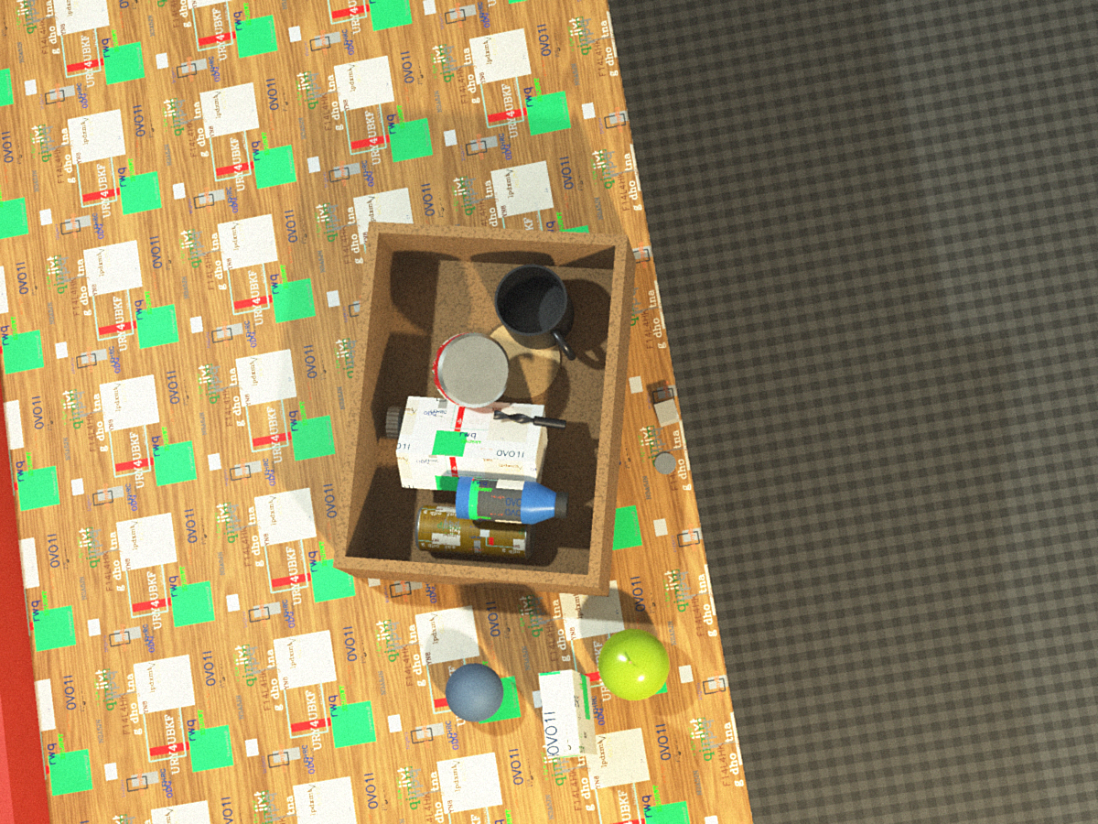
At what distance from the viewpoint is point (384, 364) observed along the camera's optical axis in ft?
7.952

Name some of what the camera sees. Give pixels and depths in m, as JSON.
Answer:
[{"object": "block", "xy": [667, 413], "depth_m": 2.365}, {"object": "can", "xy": [471, 535], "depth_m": 2.336}]

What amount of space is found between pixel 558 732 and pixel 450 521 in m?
0.308

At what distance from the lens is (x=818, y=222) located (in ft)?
9.980

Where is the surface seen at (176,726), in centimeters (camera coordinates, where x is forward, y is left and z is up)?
(239.6, 43.8, -36.9)

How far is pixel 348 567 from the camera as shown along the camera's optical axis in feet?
7.484

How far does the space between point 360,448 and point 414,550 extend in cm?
15.0

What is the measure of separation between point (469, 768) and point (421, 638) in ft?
0.526

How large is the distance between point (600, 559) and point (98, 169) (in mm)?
820

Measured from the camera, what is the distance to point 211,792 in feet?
7.799

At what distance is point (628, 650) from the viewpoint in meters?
2.274

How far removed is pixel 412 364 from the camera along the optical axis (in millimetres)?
2434

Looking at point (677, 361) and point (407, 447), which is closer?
point (407, 447)

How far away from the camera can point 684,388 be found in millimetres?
3023

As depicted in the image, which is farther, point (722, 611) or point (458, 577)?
point (722, 611)

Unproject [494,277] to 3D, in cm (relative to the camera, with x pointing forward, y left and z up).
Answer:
(244.0, 6.5, 16.0)

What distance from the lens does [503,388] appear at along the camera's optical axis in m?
2.311

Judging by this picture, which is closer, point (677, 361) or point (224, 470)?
point (224, 470)
